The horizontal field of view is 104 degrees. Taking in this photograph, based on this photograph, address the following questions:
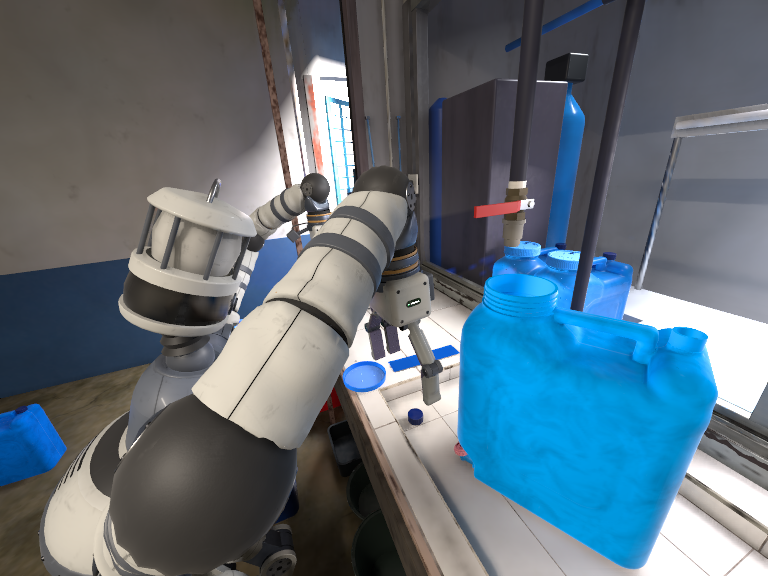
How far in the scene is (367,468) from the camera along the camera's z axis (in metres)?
0.670

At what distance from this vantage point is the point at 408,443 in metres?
0.627

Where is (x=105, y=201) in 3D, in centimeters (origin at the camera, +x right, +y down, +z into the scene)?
(-194.6, -60.5, 208.0)

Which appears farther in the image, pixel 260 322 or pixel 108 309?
pixel 108 309

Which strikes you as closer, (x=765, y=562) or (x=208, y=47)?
(x=765, y=562)

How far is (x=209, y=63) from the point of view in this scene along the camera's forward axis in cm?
205.6

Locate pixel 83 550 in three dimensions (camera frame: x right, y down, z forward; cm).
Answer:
(-41.0, 35.8, 40.6)

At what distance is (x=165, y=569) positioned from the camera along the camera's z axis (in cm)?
13.3

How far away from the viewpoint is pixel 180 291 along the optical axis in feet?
1.351

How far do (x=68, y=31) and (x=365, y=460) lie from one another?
2874mm

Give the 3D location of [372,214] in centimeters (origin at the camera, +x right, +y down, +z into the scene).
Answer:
(-1.0, -6.2, 25.1)

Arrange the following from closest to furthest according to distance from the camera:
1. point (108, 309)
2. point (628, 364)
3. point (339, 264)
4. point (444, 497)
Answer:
point (339, 264) → point (628, 364) → point (444, 497) → point (108, 309)

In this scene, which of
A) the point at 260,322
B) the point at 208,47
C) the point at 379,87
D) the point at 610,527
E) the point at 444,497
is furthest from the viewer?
the point at 208,47

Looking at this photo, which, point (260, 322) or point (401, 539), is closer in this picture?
point (260, 322)

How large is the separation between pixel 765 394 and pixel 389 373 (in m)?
0.712

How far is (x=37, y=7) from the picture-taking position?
1700mm

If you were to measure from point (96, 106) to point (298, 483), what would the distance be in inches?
102.43

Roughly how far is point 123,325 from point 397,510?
2.781 meters

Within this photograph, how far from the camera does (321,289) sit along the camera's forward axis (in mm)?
192

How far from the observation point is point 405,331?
1.061 meters

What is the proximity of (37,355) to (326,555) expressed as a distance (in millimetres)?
2623

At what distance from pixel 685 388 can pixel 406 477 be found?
44.4cm

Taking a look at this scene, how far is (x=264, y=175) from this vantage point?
2.398 metres
